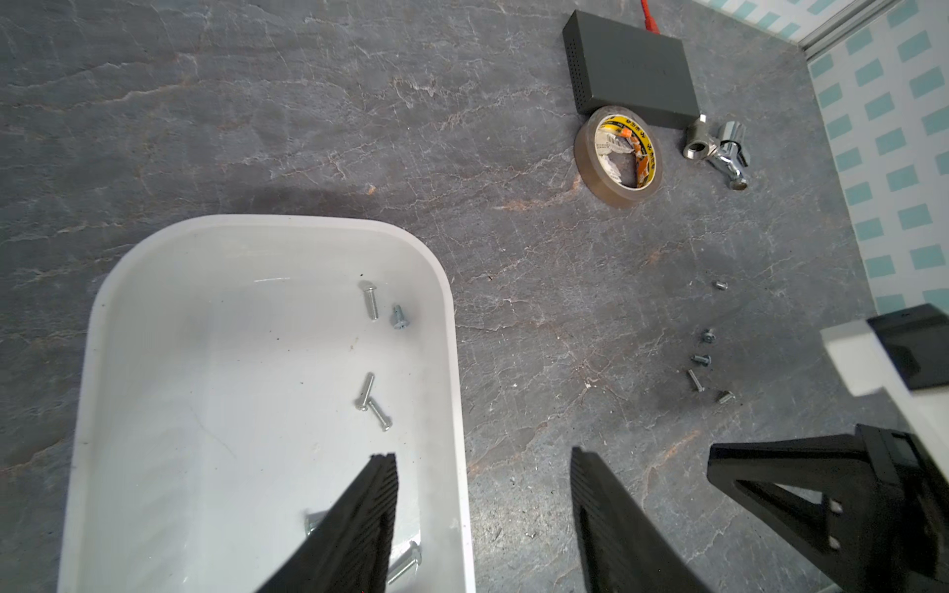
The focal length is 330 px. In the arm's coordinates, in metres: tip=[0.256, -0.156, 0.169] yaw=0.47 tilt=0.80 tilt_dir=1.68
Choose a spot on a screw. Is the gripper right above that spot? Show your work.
Screw: at (370, 402)
Going straight down, the gripper lands at: (404, 421)
Offset right in the image ≈ -0.024 m
Offset up in the image ≈ 0.013 m
Image right, in the arm's axes = (cos(yaw), sin(yaw)) = (cos(0.47), sin(0.47)) = (0.892, 0.453)
Image up, in the arm's axes = (-sin(yaw), cos(yaw)) = (-0.453, 0.892)
Move = offset right × image right + offset up × image up = -0.024 × (0.892, 0.453) + 0.013 × (-0.453, 0.892) = (-0.027, 0.001) m
Goal = tip + move = (0.256, -0.156) + (-0.027, 0.001) = (0.229, -0.155) m
Length of the move = √((-0.027)² + 0.001²) = 0.027 m
Lined up (within 0.02 m)? 0.027 ≥ 0.02, so no
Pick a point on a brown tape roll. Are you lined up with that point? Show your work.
Brown tape roll: at (618, 124)
Going straight down, the gripper lands at: (404, 421)
Offset right in the image ≈ 0.207 m
Offset up in the image ≈ 0.275 m
Image right, in the arm's axes = (cos(yaw), sin(yaw)) = (cos(0.47), sin(0.47)) = (0.892, 0.453)
Image up, in the arm's axes = (-sin(yaw), cos(yaw)) = (-0.453, 0.892)
Move = offset right × image right + offset up × image up = 0.207 × (0.892, 0.453) + 0.275 × (-0.453, 0.892) = (0.060, 0.339) m
Goal = tip + move = (0.256, -0.156) + (0.060, 0.339) = (0.316, 0.183) m
Length of the move = √(0.060² + 0.339²) = 0.344 m
Lined up (within 0.02 m)? 0.344 ≥ 0.02, so no
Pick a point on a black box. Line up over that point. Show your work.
Black box: at (627, 64)
Going straight down, the gripper lands at: (404, 421)
Offset right in the image ≈ 0.214 m
Offset up in the image ≈ 0.338 m
Image right, in the arm's axes = (cos(yaw), sin(yaw)) = (cos(0.47), sin(0.47)) = (0.892, 0.453)
Image up, in the arm's axes = (-sin(yaw), cos(yaw)) = (-0.453, 0.892)
Move = offset right × image right + offset up × image up = 0.214 × (0.892, 0.453) + 0.338 × (-0.453, 0.892) = (0.038, 0.398) m
Goal = tip + move = (0.256, -0.156) + (0.038, 0.398) = (0.294, 0.242) m
Length of the move = √(0.038² + 0.398²) = 0.400 m
Already lined up (within 0.02 m)? 0.400 ≥ 0.02, so no
